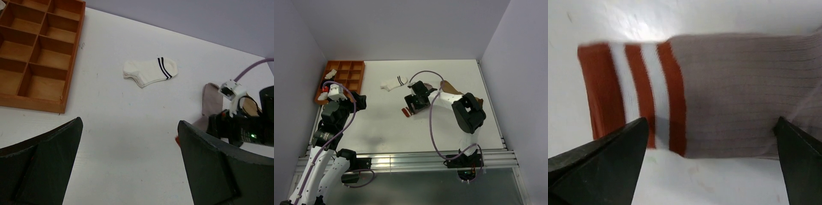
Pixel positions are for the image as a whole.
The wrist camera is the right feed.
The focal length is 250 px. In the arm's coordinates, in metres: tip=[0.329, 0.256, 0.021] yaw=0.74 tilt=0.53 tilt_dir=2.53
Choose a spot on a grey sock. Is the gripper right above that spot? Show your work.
Grey sock: at (754, 96)
Spot straight below the gripper: (711, 124)
Error right in the image: about 0.024 m
Error up in the image: about 0.019 m
Image right, in the arm's axes = (cos(yaw), sin(yaw)) = (cos(0.74), sin(0.74)) = (0.738, 0.674)
Image up, in the arm's axes = (-sin(yaw), cos(yaw)) = (-0.674, 0.738)
Move = error right * image right + error up * image up = 0.024 * (0.738, 0.674) + 0.019 * (-0.674, 0.738) = (0.005, 0.030) m
Target = tip + move = (0.329, 0.256) + (0.005, 0.030) = (0.334, 0.286) m
Distance to move = sqrt(0.005^2 + 0.030^2) = 0.030 m
Lined up (within 0.02 m)? 0.030 >= 0.02, so no
